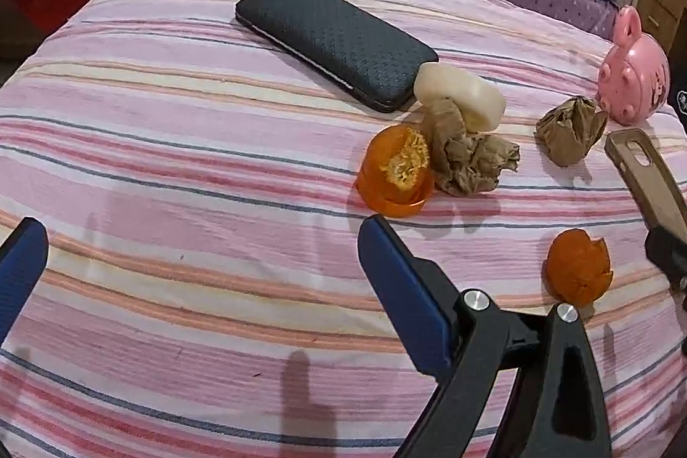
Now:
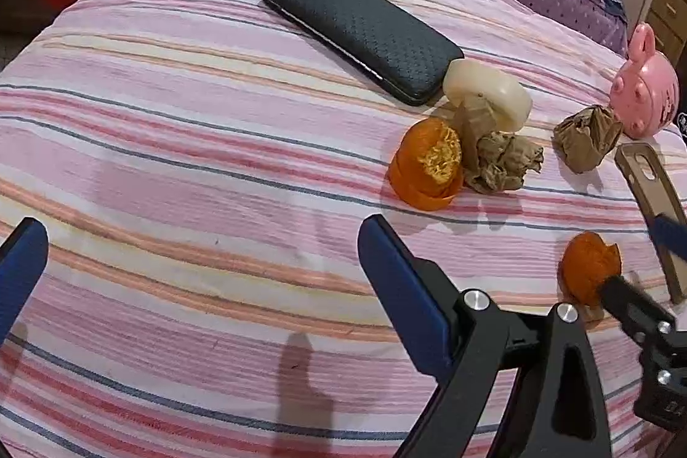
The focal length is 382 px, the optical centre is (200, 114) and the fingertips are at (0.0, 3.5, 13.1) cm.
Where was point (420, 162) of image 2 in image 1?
[382, 171]
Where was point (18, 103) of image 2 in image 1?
[2, 132]
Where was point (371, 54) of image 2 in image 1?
[340, 64]
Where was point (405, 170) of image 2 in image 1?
[371, 179]
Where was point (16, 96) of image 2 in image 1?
out of view
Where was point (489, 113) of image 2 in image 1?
[456, 116]
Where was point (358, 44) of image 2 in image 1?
[327, 55]
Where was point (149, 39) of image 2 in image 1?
[124, 64]
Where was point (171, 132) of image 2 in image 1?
[143, 154]
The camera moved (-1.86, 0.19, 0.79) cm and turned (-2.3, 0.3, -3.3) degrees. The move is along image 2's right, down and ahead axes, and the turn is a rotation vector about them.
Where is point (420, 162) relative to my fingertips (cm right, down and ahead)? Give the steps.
Match in image 1: (382, 171)
Lens distortion: too large to triangulate
Depth by eye ≈ 14.7 cm
Right of the camera ≈ 9.7 cm
Down from the camera ≈ 2.1 cm
From the fingertips = (right, down, depth) - fingertips = (9.7, 2.1, 14.7) - (0.0, 3.5, 13.1) = (9.7, -1.4, 1.6) cm
Between the fingers? no
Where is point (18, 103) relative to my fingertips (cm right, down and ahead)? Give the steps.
Match in image 1: (2, 132)
Lens distortion: too large to triangulate
Depth by eye ≈ 21.3 cm
Right of the camera ≈ -11.0 cm
Down from the camera ≈ -0.7 cm
From the fingertips = (right, down, depth) - fingertips = (-11.0, -0.7, 21.3) - (0.0, 3.5, 13.1) = (-11.0, -4.2, 8.2) cm
Between the fingers? no
